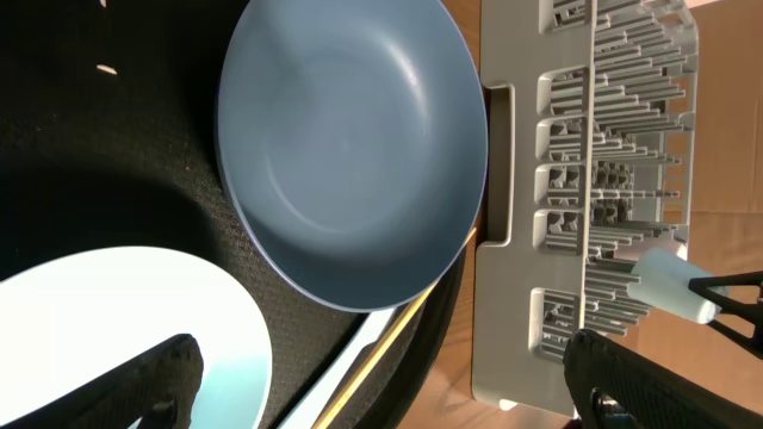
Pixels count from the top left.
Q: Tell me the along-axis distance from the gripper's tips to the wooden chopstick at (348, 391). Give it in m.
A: ~0.113 metres
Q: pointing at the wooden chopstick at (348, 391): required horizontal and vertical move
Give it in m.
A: Left: 0.024 metres, down: 0.153 metres
